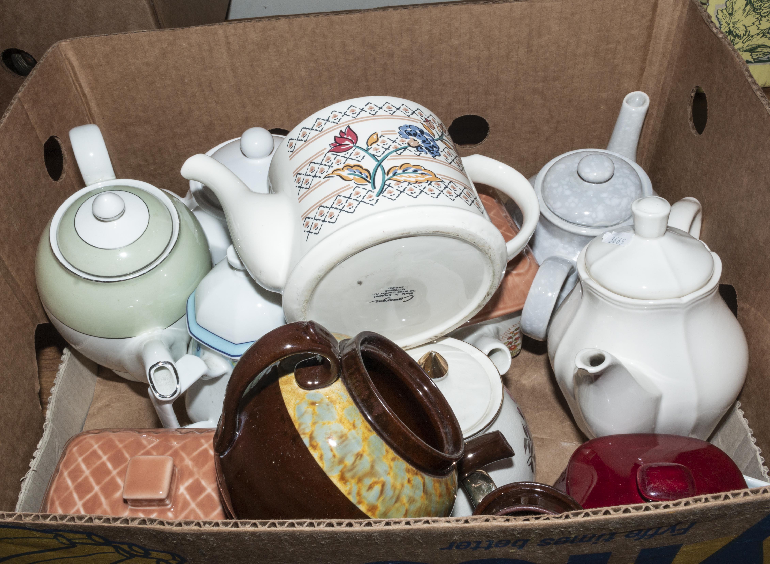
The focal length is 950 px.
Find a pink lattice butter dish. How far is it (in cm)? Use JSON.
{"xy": [137, 475], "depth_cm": 63.0}
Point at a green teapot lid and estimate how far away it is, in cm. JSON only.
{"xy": [115, 230], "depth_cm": 69.3}
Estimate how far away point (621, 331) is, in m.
0.651
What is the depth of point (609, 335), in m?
0.657
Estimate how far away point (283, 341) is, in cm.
55.5
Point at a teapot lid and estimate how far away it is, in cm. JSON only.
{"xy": [650, 256], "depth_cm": 64.0}
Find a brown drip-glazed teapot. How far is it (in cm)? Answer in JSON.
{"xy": [339, 432], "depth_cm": 56.4}
